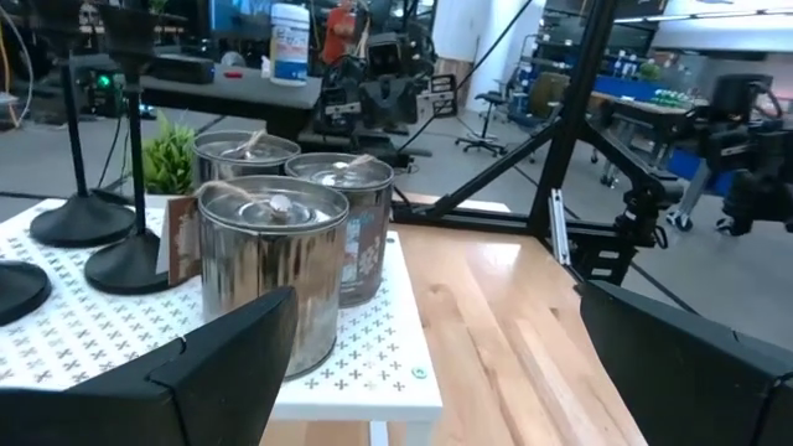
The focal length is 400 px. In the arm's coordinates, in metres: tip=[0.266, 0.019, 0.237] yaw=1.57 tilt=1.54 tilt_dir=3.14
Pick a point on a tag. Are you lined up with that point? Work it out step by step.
Tag: pixel (180, 249)
Spot straight below the gripper: below the picture
Gap right in the picture ~ -0.124 m
Gap up in the picture ~ 0.101 m
Picture right, in the arm's axes = (cos(yaw), sin(yaw)) = (cos(1.57), sin(1.57)) = (0.001, 1.000)
Picture up, in the arm's axes = (-sin(yaw), cos(yaw)) = (-1.000, 0.001)
Move = gap right * picture right + gap up * picture up = -0.124 * (0.001, 1.000) + 0.101 * (-1.000, 0.001) = (-0.101, -0.124) m
New position = tip + move = (0.266, 0.019) + (-0.101, -0.124) = (0.165, -0.105) m
Length of the move = sqrt((-0.101)**2 + (-0.124)**2) = 0.160 m
Lined up (within 0.02 m)? 0.160 >= 0.02, so no
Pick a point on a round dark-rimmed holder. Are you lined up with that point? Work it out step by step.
Round dark-rimmed holder: pixel (89, 223)
Spot straight below the gripper: below the picture
Gap right in the picture ~ -0.240 m
Gap up in the picture ~ 0.189 m
Picture right, in the arm's axes = (cos(yaw), sin(yaw)) = (cos(1.57), sin(1.57)) = (0.001, 1.000)
Picture up, in the arm's axes = (-sin(yaw), cos(yaw)) = (-1.000, 0.001)
Move = gap right * picture right + gap up * picture up = -0.240 * (0.001, 1.000) + 0.189 * (-1.000, 0.001) = (-0.189, -0.240) m
New position = tip + move = (0.266, 0.019) + (-0.189, -0.240) = (0.077, -0.221) m
Length of the move = sqrt((-0.189)**2 + (-0.240)**2) = 0.305 m
Lined up (within 0.02 m)? 0.305 >= 0.02, so no
